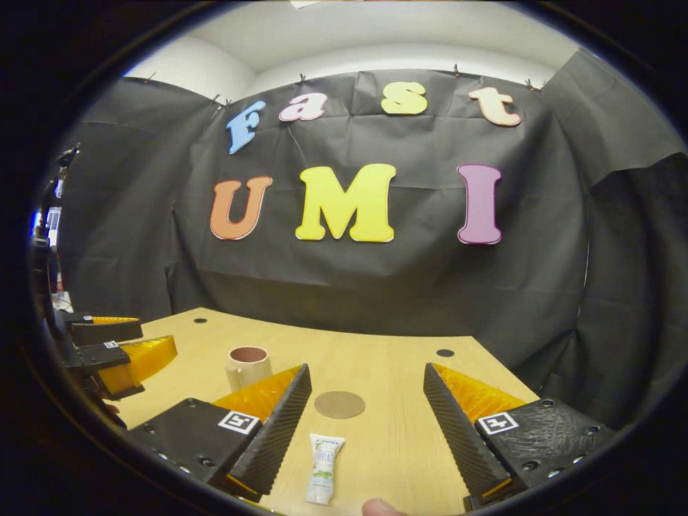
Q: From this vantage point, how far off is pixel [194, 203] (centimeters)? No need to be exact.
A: 105 centimeters
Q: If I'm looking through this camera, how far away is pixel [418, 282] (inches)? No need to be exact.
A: 29 inches
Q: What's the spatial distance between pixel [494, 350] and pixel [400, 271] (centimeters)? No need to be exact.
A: 49 centimeters
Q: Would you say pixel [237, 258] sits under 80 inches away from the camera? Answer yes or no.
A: yes
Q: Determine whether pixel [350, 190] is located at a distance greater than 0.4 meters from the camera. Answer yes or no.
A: yes
